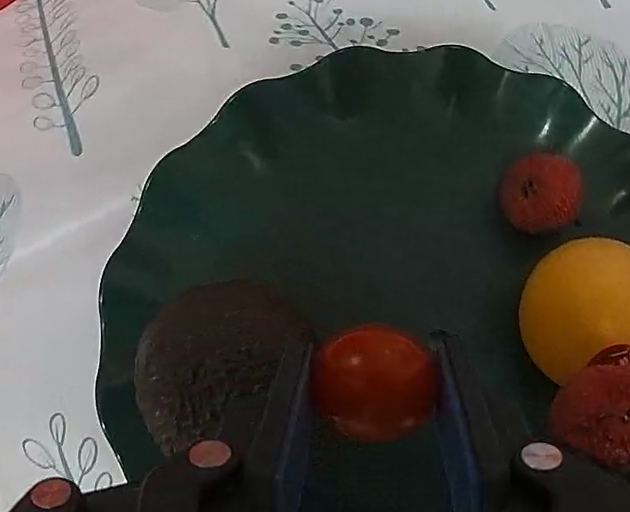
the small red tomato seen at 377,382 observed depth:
108mm
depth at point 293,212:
210mm
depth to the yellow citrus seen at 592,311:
150mm
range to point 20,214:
229mm
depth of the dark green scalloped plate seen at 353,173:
213mm
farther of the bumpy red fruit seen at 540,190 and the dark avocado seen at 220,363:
the bumpy red fruit
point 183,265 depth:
197mm
